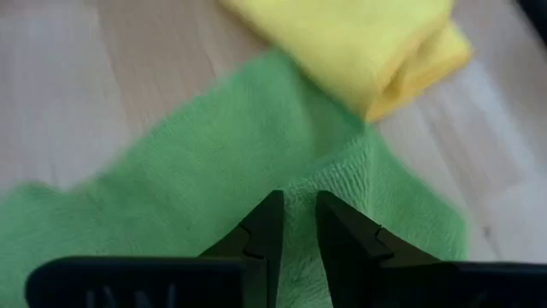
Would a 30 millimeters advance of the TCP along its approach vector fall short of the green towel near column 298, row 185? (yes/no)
no
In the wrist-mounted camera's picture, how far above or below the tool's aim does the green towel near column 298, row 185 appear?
up 2 millimeters
